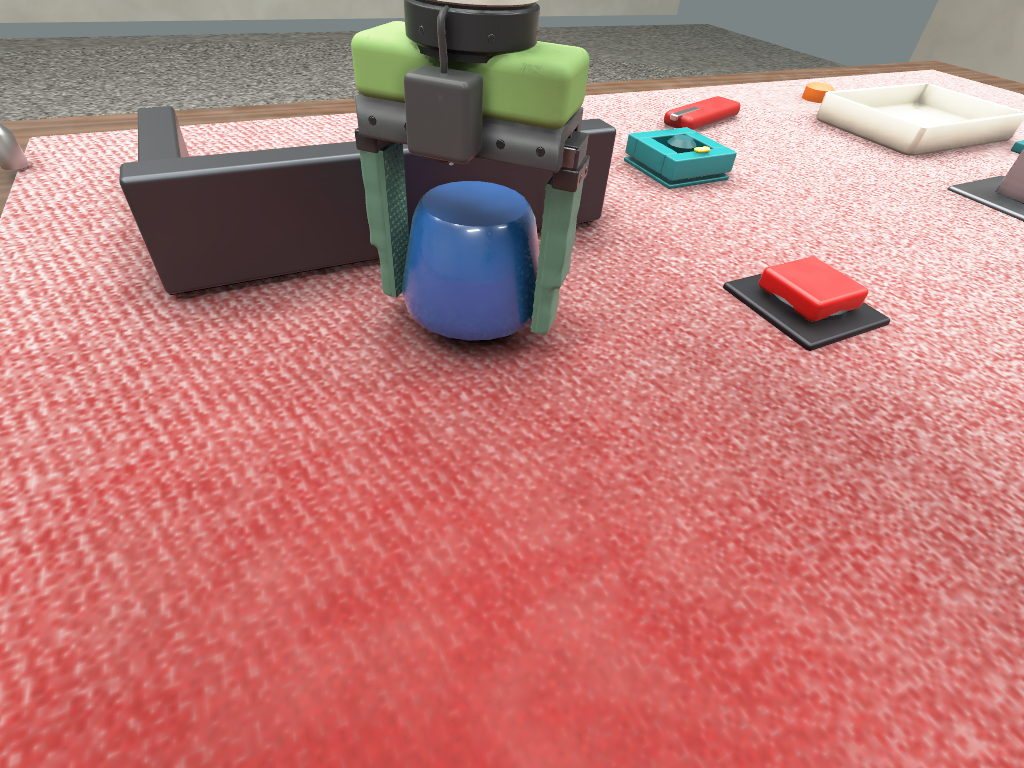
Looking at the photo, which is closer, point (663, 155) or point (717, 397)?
point (717, 397)

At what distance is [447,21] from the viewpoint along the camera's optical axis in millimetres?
238

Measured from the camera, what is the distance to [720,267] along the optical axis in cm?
47.0

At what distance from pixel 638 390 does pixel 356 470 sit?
0.579ft

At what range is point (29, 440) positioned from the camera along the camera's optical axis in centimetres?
28.7

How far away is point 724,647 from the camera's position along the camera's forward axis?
23.1 centimetres

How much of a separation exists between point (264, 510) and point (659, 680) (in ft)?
0.633

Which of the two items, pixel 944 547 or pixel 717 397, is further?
pixel 717 397

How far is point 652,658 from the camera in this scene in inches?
8.87

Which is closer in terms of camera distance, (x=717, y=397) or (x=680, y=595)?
(x=680, y=595)

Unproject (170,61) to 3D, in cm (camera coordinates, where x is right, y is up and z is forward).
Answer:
(-243.1, 229.6, 391.2)

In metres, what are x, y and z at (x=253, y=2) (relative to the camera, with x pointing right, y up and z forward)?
(-2.370, 3.498, 5.038)

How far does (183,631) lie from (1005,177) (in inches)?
33.73

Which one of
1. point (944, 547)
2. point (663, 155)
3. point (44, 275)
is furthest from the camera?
point (663, 155)

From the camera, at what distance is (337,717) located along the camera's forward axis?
0.664 feet

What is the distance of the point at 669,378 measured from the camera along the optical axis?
357mm

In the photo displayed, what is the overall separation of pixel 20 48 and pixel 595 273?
5.478 metres

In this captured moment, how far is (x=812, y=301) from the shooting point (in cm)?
39.5

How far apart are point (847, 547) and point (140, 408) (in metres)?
0.382

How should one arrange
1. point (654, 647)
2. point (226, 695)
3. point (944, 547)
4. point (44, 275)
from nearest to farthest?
point (226, 695), point (654, 647), point (944, 547), point (44, 275)

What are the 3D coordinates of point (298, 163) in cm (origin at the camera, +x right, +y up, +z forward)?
(-14.1, 14.6, 36.4)

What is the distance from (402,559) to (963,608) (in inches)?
10.11

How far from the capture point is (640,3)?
665.2 centimetres
